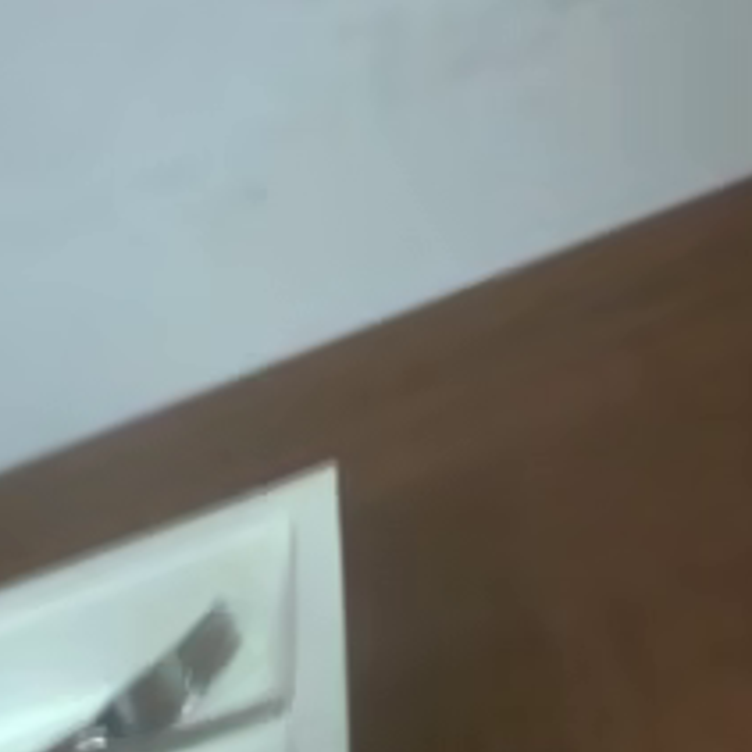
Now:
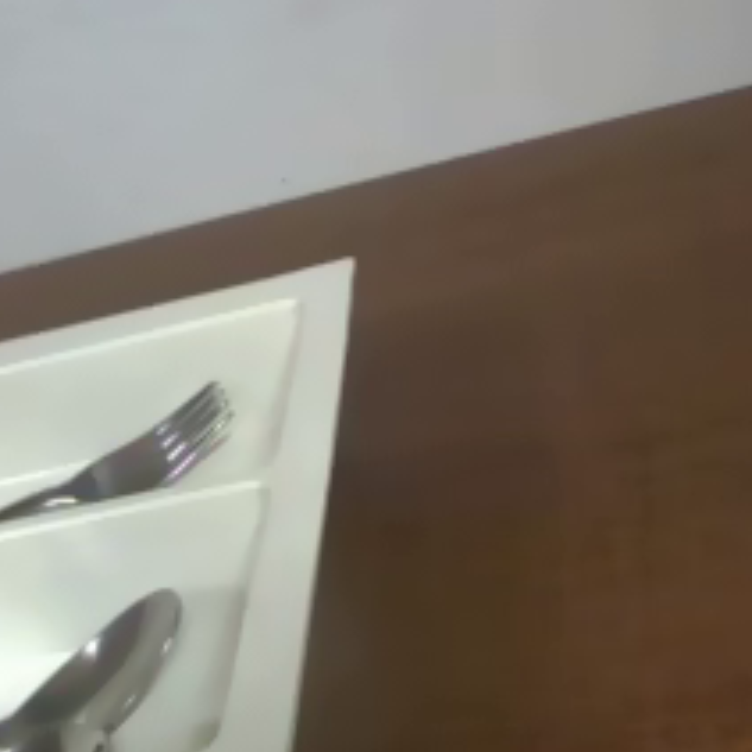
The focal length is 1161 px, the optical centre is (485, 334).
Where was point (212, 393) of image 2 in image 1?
[218, 614]
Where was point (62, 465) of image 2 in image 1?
[86, 696]
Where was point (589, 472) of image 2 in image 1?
[586, 656]
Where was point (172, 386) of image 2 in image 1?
[179, 609]
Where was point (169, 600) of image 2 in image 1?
out of view
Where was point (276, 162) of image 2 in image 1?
[242, 335]
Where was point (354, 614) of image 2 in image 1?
out of view
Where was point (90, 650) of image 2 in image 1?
out of view
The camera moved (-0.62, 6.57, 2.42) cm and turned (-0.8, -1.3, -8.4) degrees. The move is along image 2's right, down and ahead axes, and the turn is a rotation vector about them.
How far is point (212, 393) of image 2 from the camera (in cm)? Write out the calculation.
Match in image 1: (218, 614)
Lens distortion: small
Corrected for the turn = (218, 614) rotated by (0.8, 1.3, 8.4) degrees = (210, 556)
Disparity in y = 556 - 393 = 163 px
Pixels from centre = 556 - 334 = 222 px
Depth = (focal length · move down - pixels from centre · move ahead) / disparity = (1161 · 6.57 - 222 · 2.42) / 163 = (7627.77 - 537.24) / 163 = 7090.53 / 163 = 43.5 cm
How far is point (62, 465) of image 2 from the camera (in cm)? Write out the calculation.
Match in image 1: (86, 696)
Lens distortion: small
Corrected for the turn = (86, 696) rotated by (0.8, 1.3, 8.4) degrees = (70, 616)
Disparity in y = 616 - 465 = 151 px
Pixels from centre = 616 - 334 = 282 px
Depth = (focal length · move down - pixels from centre · move ahead) / disparity = (1161 · 6.57 - 282 · 2.42) / 151 = (7627.77 - 682.44) / 151 = 6945.33 / 151 = 46.0 cm
